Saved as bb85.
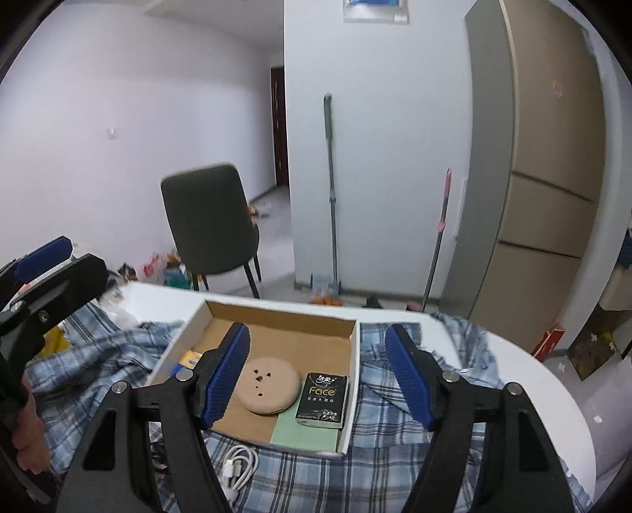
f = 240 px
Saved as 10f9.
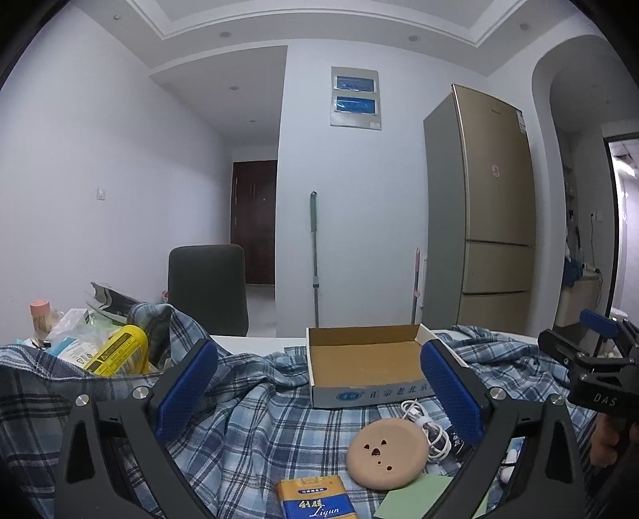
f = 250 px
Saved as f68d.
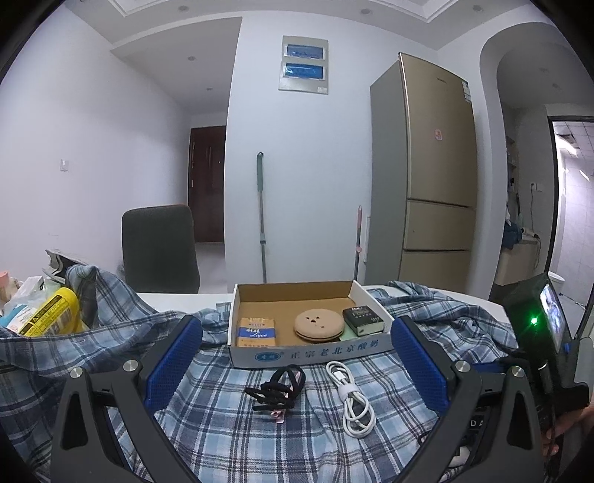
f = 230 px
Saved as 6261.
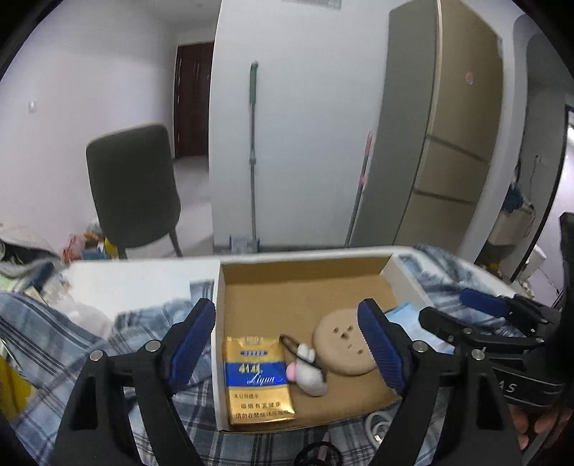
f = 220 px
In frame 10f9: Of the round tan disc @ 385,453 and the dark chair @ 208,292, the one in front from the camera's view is the round tan disc.
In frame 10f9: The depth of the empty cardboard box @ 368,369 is 386 millimeters.
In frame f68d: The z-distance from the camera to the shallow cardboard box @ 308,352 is 270 millimeters.
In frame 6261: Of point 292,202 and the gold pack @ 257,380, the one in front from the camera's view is the gold pack @ 257,380.
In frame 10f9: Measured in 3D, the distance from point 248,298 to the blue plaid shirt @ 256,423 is 3483 millimeters.
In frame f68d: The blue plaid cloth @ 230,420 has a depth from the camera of 183 millimeters.
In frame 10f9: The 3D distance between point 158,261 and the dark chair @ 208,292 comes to 1499 millimeters.
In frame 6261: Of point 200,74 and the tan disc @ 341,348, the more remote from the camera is point 200,74.
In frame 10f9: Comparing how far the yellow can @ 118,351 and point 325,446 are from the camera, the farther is point 325,446.
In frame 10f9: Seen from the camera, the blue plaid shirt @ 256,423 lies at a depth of 234 millimeters.
